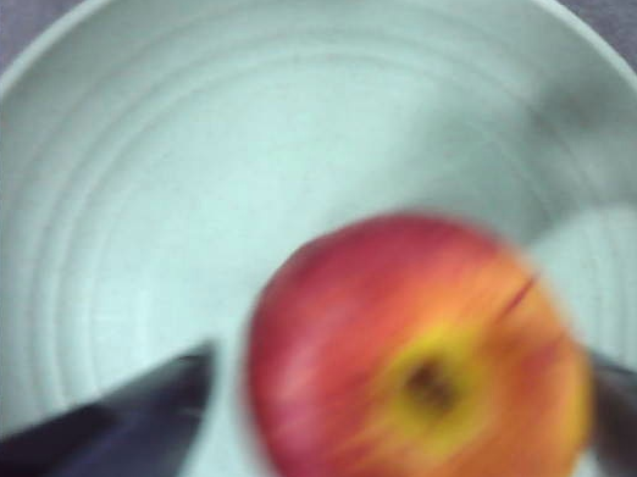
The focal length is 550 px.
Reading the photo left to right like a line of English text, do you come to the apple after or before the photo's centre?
After
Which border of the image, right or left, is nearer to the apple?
Right
